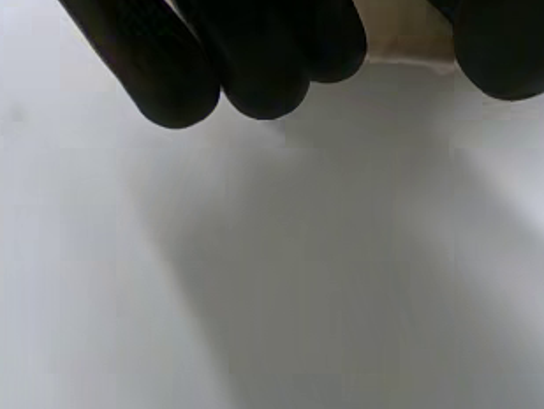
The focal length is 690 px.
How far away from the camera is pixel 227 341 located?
0.594ft

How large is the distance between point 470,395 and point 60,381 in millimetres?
108

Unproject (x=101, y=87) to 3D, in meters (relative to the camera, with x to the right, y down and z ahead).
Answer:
(-0.062, -0.043, 0.256)

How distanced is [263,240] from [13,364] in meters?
0.079

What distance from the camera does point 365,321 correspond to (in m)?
0.170

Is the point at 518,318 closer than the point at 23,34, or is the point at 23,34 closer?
the point at 518,318

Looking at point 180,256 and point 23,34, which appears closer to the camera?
point 180,256

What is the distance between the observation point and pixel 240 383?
0.176 m

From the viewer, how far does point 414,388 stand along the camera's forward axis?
160 mm

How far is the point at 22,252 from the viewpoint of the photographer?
223mm

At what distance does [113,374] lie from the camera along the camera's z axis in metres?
0.191

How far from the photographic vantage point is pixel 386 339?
16.6 cm

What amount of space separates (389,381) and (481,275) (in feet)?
0.107

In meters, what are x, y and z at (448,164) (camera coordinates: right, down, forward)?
(0.046, -0.010, 0.177)

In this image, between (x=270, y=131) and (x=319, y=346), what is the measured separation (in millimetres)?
66

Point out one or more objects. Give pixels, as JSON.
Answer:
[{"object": "table", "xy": [483, 314]}]

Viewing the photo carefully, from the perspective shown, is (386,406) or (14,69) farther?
(14,69)

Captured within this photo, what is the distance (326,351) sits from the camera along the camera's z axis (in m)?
0.170
